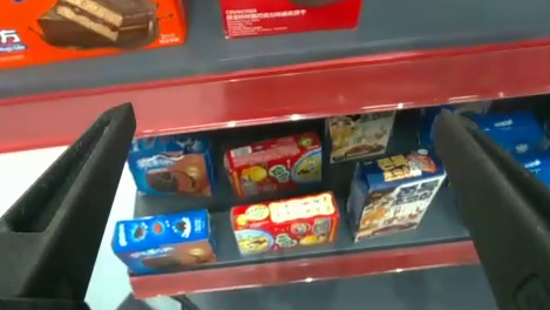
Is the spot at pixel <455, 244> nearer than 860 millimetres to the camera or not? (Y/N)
Y

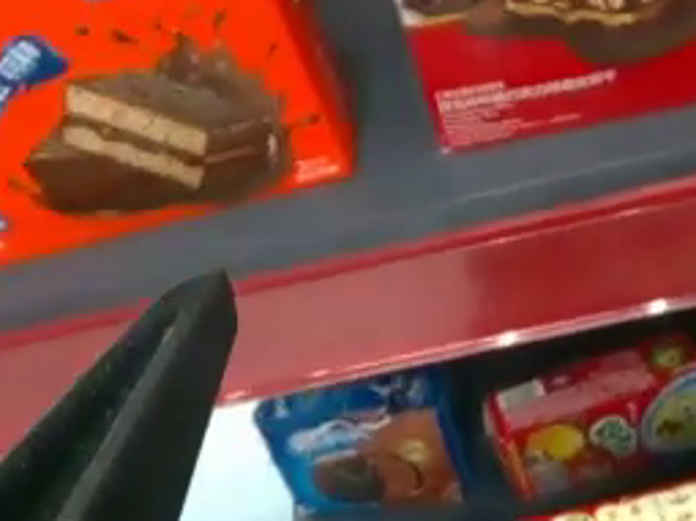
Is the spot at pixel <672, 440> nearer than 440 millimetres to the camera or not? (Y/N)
N

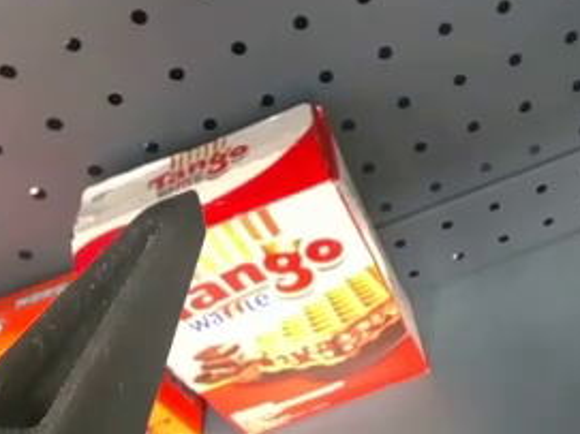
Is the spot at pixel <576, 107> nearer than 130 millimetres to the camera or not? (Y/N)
N

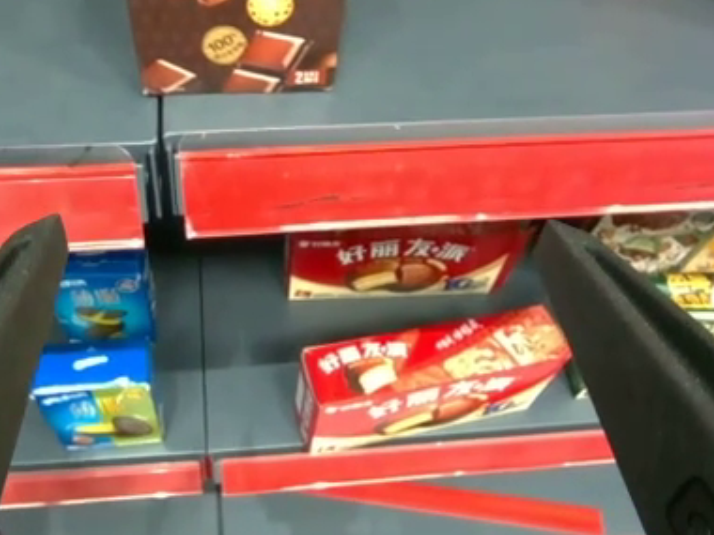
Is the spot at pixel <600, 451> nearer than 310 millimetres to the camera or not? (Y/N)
N

